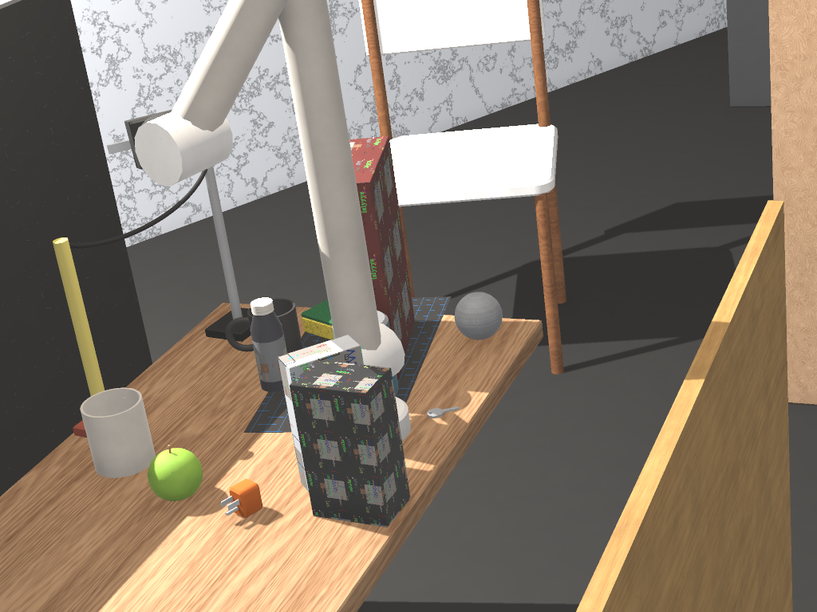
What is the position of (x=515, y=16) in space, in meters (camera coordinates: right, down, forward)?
(0.246, -0.665, 3.277)

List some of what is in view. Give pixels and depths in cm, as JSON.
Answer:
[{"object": "mug", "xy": [118, 432], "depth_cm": 176.7}, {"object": "ball", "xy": [478, 315], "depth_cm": 197.9}]

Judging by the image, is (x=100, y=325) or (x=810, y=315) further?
(x=810, y=315)

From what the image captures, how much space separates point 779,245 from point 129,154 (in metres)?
2.77

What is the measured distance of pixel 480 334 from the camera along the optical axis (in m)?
1.99

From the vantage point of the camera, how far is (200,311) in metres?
3.79

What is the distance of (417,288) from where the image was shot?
3.75 meters

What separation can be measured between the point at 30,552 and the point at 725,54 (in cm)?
426.7

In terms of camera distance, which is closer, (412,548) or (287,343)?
(287,343)

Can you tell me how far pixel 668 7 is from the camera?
18.118ft

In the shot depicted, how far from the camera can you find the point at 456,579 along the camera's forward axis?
254.6 cm

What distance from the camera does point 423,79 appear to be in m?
4.87

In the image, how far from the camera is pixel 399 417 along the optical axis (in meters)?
1.77

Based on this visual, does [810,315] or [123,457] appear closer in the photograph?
[123,457]

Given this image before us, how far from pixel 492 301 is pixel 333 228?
395mm

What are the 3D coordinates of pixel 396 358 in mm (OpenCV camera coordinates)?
(-15, 64, 1759)

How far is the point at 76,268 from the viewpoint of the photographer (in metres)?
2.19

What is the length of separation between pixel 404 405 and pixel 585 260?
80.75 inches
